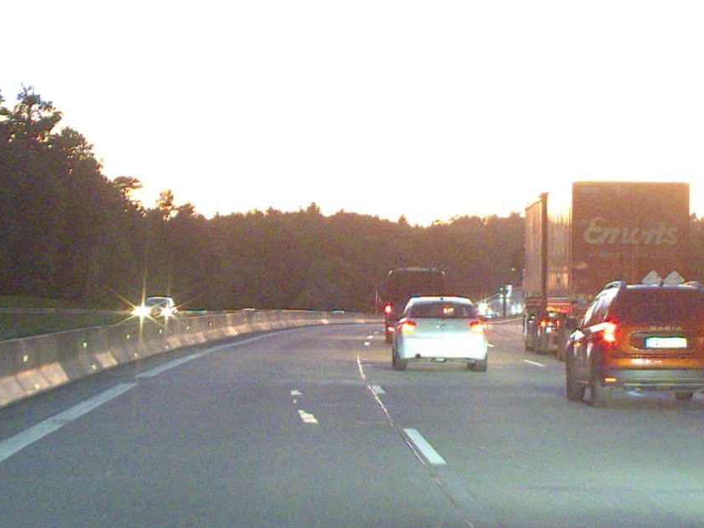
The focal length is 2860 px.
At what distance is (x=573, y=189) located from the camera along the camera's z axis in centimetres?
6940

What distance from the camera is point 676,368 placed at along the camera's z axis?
117ft

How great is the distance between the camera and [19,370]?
35.7 meters

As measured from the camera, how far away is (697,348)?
116 feet

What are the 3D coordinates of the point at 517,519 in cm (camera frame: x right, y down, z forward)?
(103, 158, 1781)

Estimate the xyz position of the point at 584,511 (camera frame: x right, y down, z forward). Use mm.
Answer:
(1498, 1582, 18404)

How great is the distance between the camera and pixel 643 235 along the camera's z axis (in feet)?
199

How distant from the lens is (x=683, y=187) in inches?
2387

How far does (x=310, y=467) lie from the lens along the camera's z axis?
879 inches

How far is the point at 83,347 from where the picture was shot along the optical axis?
4571 cm

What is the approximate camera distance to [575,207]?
69.4m
